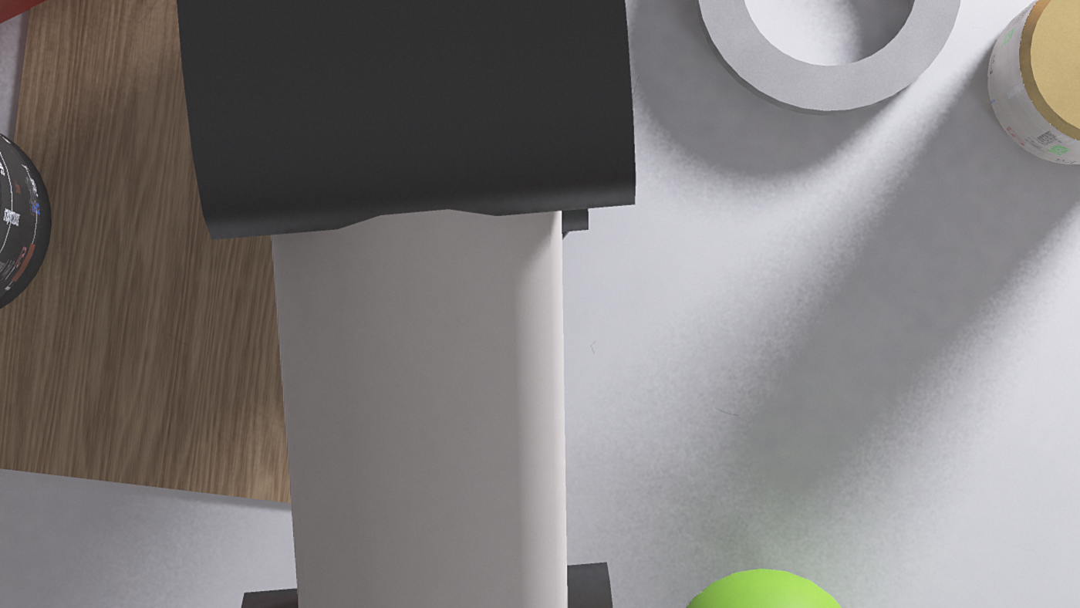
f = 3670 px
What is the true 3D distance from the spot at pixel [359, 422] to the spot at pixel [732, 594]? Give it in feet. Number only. 1.9
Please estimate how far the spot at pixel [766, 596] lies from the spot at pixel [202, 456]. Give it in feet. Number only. 0.8
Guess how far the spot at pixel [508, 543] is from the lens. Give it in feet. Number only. 3.3
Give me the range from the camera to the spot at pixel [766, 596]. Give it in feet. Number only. 5.0
